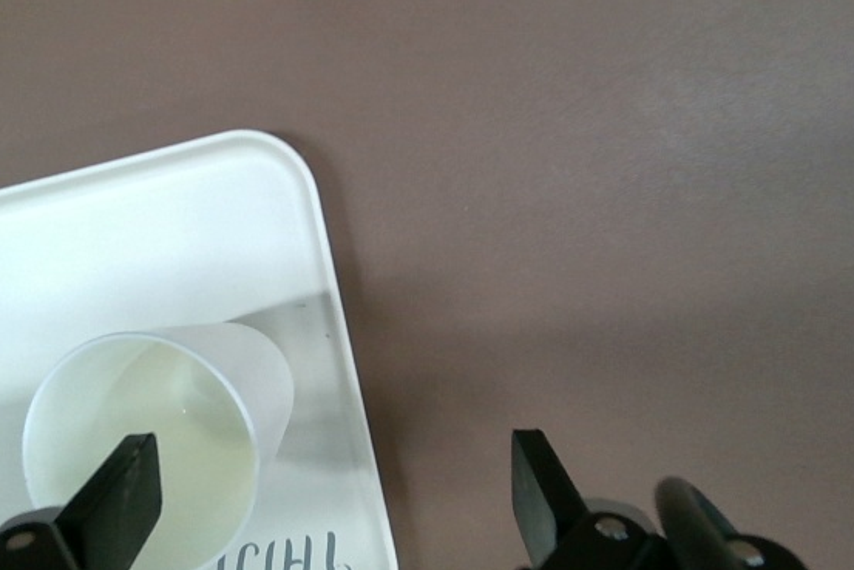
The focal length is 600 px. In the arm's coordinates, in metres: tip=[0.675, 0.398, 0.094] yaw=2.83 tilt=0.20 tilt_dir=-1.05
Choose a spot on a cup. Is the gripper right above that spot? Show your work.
Cup: pixel (235, 368)
Going straight down, the gripper lands at: (380, 366)
Offset right in the picture ≈ -0.039 m
Offset up in the picture ≈ 0.013 m
Picture right, in the arm's axes = (cos(yaw), sin(yaw)) = (cos(2.83), sin(2.83)) = (-0.952, 0.307)
Picture up, in the arm's axes = (-sin(yaw), cos(yaw)) = (-0.307, -0.952)
Move = offset right · picture right + offset up · picture up = -0.039 · (-0.952, 0.307) + 0.013 · (-0.307, -0.952) = (0.033, -0.024) m
Target = tip + move = (0.675, 0.398) + (0.033, -0.024) = (0.708, 0.374) m
Length of the move = √(0.033² + (-0.024)²) = 0.041 m
Lined up (within 0.02 m)? 0.041 ≥ 0.02, so no
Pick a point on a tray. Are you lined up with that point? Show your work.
Tray: pixel (204, 229)
Going straight down, the gripper lands at: (380, 366)
Offset right in the picture ≈ -0.077 m
Offset up in the picture ≈ 0.059 m
Picture right, in the arm's axes = (cos(yaw), sin(yaw)) = (cos(2.83), sin(2.83)) = (-0.952, 0.307)
Picture up, in the arm's axes = (-sin(yaw), cos(yaw)) = (-0.307, -0.952)
Move = offset right · picture right + offset up · picture up = -0.077 · (-0.952, 0.307) + 0.059 · (-0.307, -0.952) = (0.055, -0.080) m
Target = tip + move = (0.675, 0.398) + (0.055, -0.080) = (0.730, 0.318) m
Length of the move = √(0.055² + (-0.080)²) = 0.097 m
Lined up (within 0.02 m)? 0.097 ≥ 0.02, so no
